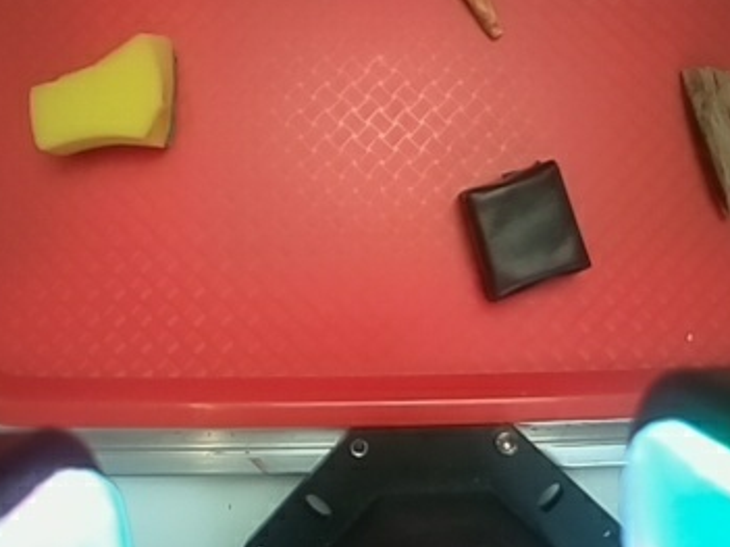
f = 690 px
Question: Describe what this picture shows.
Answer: A red textured tray holds a yellow sponge, a dark square leather-like item and two brown pieces that look like wood at the edges, with parts of a gripper visible at the bottom.

Question: Please give distance of the yellow sponge at (109, 98) from the tray at (377, 398).
Answer: 158 mm.

Question: Depth reading at the yellow sponge at (109, 98)?
Answer: 263 mm.

Question: Distance from pixel (61, 169) to pixel (410, 63)?
Answer: 158 mm.

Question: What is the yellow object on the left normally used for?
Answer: Cleaning and scrubbing

